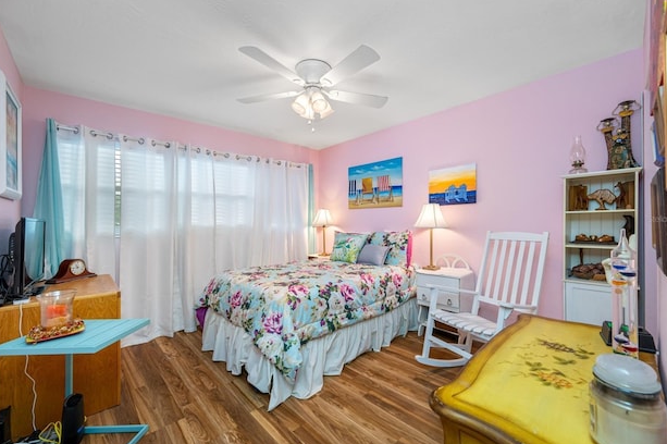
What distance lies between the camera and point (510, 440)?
590 mm

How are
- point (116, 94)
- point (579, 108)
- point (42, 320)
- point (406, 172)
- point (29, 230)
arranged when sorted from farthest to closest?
point (406, 172)
point (116, 94)
point (579, 108)
point (29, 230)
point (42, 320)

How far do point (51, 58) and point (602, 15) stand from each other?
366cm

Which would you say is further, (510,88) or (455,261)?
(455,261)

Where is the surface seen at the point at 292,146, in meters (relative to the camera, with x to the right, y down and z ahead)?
(-0.62, -1.14, 4.39)

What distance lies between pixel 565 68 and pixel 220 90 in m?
2.89

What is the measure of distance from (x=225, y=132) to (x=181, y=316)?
88.4 inches

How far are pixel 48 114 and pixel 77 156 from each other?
0.40m

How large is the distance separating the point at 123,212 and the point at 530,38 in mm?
3731

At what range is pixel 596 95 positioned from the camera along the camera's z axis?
2.19 m

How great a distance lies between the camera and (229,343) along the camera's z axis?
2423mm

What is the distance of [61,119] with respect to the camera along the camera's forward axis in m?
2.71

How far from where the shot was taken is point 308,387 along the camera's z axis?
6.76 feet

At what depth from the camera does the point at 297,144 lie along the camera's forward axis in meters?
4.42

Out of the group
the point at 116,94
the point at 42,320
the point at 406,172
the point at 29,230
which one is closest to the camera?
the point at 42,320

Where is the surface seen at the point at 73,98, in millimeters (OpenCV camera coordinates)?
(-2431, -1156, 2767)

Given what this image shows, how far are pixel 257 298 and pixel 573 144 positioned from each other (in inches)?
107

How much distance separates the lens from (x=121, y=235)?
2.94 metres

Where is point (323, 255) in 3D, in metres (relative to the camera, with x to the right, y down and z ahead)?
(-0.13, 0.47, 4.16)

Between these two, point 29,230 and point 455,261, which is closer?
point 29,230

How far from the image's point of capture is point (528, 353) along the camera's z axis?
951 millimetres

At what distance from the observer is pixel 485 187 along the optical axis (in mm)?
2851
